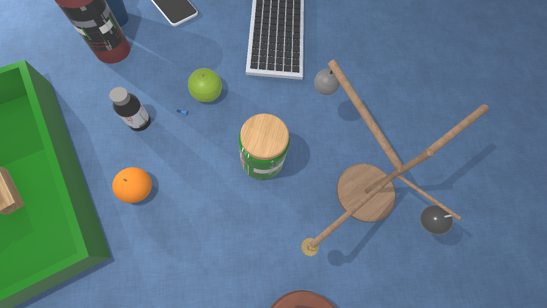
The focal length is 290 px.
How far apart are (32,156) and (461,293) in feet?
2.77

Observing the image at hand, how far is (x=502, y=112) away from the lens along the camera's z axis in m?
0.68

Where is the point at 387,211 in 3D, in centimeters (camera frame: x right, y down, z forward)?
(22.1, 11.0, 55.8)

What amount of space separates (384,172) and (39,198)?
0.66m

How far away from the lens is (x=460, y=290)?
0.53 metres

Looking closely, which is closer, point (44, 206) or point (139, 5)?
point (44, 206)

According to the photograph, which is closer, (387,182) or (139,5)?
(387,182)

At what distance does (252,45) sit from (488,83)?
0.58 metres

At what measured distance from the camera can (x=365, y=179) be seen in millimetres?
577

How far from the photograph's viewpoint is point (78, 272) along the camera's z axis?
0.48 meters

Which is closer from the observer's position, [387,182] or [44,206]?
[387,182]

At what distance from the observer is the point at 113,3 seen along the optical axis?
62.0 centimetres

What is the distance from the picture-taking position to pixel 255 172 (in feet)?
1.74

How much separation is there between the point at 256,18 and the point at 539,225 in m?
0.76

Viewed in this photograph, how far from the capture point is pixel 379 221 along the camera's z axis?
1.849ft

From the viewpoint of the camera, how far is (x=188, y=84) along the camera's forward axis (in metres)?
0.58

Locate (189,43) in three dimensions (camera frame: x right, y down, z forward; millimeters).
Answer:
(-198, -261, 679)
